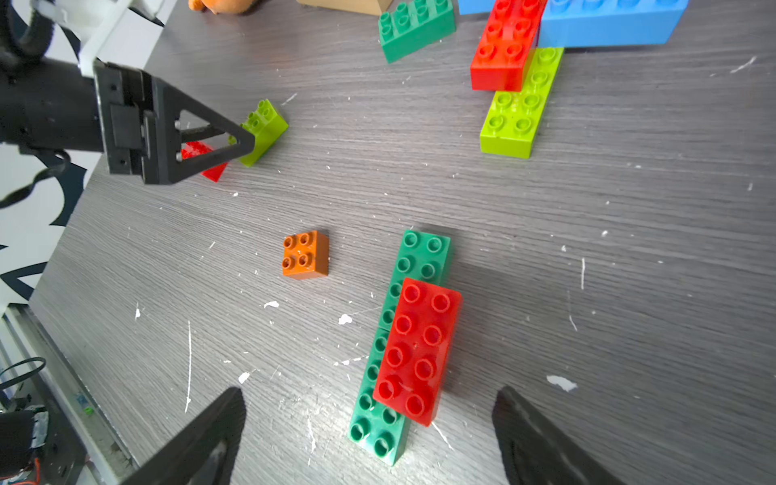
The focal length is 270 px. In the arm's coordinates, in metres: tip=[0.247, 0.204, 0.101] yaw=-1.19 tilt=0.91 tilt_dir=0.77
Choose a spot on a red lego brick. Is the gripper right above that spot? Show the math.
Red lego brick: at (410, 378)
Where the gripper would land: (420, 385)
Gap right in the image ≈ -0.005 m
Gap up in the image ≈ 0.003 m
Image right, in the arm's axes = (cos(yaw), sin(yaw)) = (cos(-1.19), sin(-1.19)) = (0.372, -0.928)
Image up, in the arm's axes = (-sin(yaw), cos(yaw)) = (0.928, 0.372)
Move = gap right · image right + gap up · image up = -0.005 · (0.372, -0.928) + 0.003 · (0.928, 0.372) = (0.001, 0.006) m
Target = tip + move = (0.247, 0.204) + (0.001, 0.006) = (0.248, 0.210) m
Length of the move = √(0.001² + 0.006²) = 0.006 m
Lined up (within 0.02 m)? 0.006 < 0.02, so yes
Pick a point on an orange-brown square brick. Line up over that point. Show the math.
Orange-brown square brick: at (305, 248)
Where the gripper would land: (420, 385)
Gap right in the image ≈ -0.093 m
Gap up in the image ≈ 0.088 m
Image right, in the arm's axes = (cos(yaw), sin(yaw)) = (cos(-1.19), sin(-1.19)) = (0.372, -0.928)
Image up, in the arm's axes = (-sin(yaw), cos(yaw)) = (0.928, 0.372)
Move = gap right · image right + gap up · image up = -0.093 · (0.372, -0.928) + 0.088 · (0.928, 0.372) = (0.047, 0.119) m
Target = tip + move = (0.247, 0.204) + (0.047, 0.119) = (0.294, 0.323) m
Length of the move = √(0.047² + 0.119²) = 0.128 m
Lined up before moving (within 0.02 m)? 0.128 ≥ 0.02, so no
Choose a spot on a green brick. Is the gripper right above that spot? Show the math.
Green brick: at (513, 120)
Where the gripper would land: (420, 385)
Gap right in the image ≈ 0.066 m
Gap up in the image ≈ 0.145 m
Image right, in the arm's axes = (cos(yaw), sin(yaw)) = (cos(-1.19), sin(-1.19)) = (0.372, -0.928)
Image up, in the arm's axes = (-sin(yaw), cos(yaw)) = (0.928, 0.372)
Move = gap right · image right + gap up · image up = 0.066 · (0.372, -0.928) + 0.145 · (0.928, 0.372) = (0.159, -0.007) m
Target = tip + move = (0.247, 0.204) + (0.159, -0.007) = (0.406, 0.197) m
Length of the move = √(0.159² + (-0.007)²) = 0.159 m
Lined up (within 0.02 m)? 0.159 ≥ 0.02, so no
